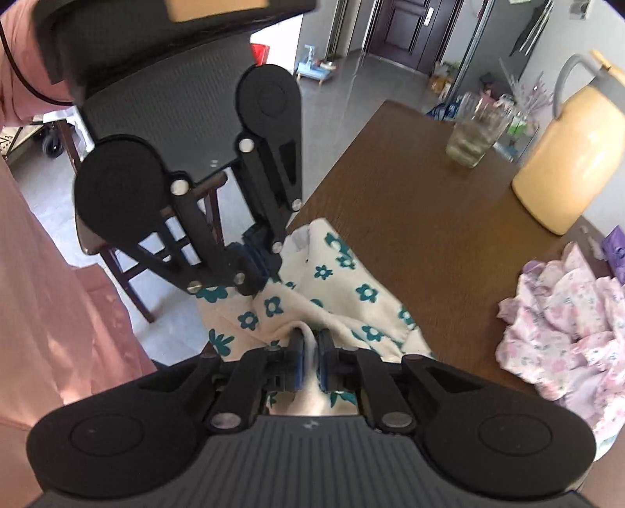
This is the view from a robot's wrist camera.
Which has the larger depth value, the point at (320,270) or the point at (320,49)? The point at (320,49)
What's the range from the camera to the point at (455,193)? Around 35.4 cm
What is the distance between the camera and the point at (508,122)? Around 34.6 cm
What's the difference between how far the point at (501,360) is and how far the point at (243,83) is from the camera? Around 9.0 cm
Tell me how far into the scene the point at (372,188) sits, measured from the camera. Around 32.3 cm
